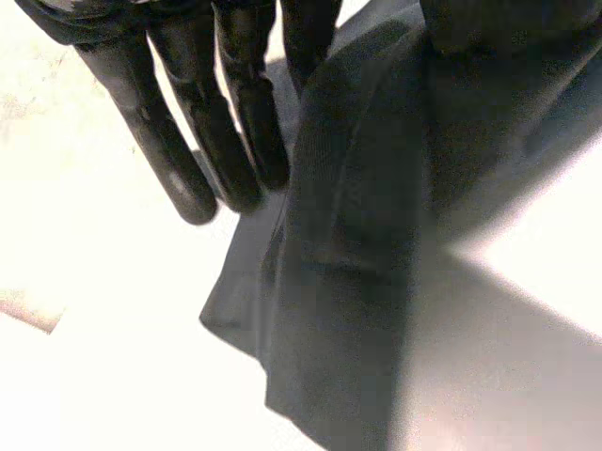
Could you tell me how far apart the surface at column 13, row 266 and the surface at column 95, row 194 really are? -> 7.1 inches
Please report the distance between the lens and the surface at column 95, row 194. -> 25.2 inches
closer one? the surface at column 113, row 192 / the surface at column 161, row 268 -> the surface at column 161, row 268
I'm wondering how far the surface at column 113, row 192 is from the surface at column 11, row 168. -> 5.8 inches
